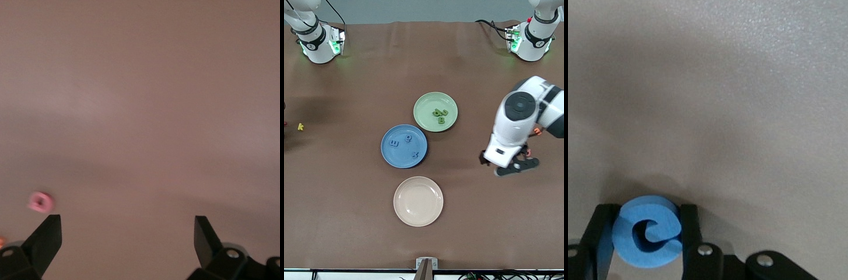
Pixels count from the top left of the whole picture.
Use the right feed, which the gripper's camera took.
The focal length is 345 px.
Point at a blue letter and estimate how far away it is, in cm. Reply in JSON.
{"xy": [646, 231], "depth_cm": 14.6}
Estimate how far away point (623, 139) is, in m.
0.148
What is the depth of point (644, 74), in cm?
14.3
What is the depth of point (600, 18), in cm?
14.0
